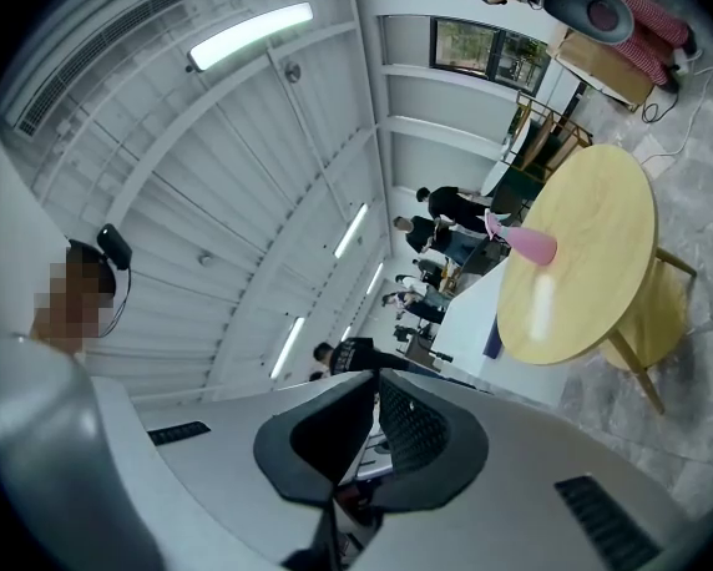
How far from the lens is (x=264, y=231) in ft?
6.367

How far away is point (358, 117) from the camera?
88.15 inches

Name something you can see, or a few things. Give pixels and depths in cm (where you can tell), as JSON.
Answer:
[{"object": "bottle", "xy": [526, 244], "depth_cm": 33.9}, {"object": "table", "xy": [592, 274]}]

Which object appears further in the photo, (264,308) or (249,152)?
(264,308)

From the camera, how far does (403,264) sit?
3946 millimetres

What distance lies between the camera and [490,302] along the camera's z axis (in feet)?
3.090

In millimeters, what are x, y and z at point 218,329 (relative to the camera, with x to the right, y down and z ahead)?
(-1568, 509, 1883)

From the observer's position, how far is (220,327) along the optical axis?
188.8 centimetres

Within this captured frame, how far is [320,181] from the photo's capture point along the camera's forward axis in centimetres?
221.9

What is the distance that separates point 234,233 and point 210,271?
1.388 feet

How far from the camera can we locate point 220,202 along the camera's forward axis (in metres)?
1.346

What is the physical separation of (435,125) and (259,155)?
2430mm

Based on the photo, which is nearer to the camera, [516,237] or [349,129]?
[516,237]

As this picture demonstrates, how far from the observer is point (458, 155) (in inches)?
92.71

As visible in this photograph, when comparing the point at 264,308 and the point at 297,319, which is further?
the point at 297,319

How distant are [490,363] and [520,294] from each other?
46.3 centimetres

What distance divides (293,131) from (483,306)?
2.329 meters

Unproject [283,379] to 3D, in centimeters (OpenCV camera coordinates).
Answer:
(-141.2, 180.3, 332.4)
